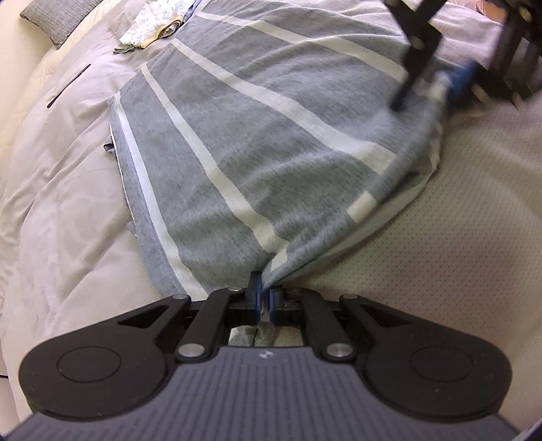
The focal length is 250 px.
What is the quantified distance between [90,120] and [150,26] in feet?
0.849

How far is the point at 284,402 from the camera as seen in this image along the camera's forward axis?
4.5cm

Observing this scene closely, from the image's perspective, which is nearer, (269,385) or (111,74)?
(269,385)

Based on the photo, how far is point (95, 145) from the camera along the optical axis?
0.361 meters

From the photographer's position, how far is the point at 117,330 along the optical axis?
2.42 inches

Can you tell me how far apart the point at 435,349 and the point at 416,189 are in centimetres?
11.0

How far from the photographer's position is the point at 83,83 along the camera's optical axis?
0.411 metres

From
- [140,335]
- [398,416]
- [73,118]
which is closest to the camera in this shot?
[398,416]

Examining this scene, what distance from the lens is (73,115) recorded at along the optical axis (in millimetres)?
395

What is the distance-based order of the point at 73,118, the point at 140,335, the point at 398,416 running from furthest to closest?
the point at 73,118 > the point at 140,335 > the point at 398,416

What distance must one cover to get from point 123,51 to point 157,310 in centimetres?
66.3

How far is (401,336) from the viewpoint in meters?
0.059

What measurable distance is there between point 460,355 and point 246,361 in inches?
2.31

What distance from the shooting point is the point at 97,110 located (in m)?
0.388

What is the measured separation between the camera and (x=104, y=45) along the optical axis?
511mm

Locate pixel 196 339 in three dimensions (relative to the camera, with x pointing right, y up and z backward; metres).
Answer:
(-0.021, -0.033, -0.064)

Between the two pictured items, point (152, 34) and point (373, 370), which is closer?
point (373, 370)

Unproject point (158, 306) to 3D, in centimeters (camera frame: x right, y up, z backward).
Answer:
(-4.1, -3.1, -8.4)

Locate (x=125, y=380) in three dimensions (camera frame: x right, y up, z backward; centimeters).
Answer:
(-3.6, -3.9, -4.7)

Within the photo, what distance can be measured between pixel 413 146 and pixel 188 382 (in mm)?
158

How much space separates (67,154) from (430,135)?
56.7 centimetres

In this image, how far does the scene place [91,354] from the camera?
0.051m

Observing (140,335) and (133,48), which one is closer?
(140,335)
